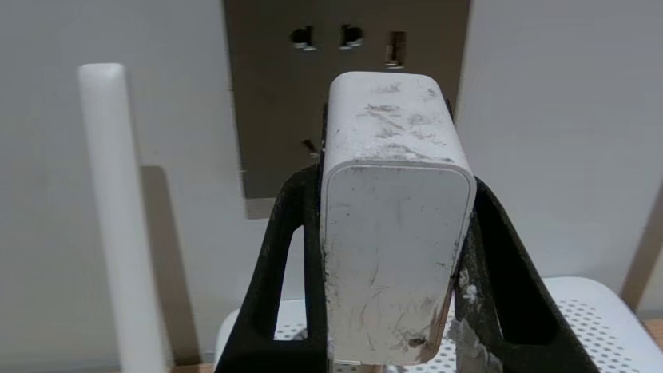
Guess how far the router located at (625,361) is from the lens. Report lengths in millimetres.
About 224 mm
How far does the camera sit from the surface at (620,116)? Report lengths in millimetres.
About 248 mm
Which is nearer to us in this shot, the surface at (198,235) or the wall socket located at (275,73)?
The wall socket located at (275,73)
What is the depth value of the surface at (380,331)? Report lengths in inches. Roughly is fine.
About 4 in
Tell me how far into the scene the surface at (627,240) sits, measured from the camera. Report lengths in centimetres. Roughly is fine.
About 28 cm
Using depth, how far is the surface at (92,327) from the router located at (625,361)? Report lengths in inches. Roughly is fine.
About 10 in
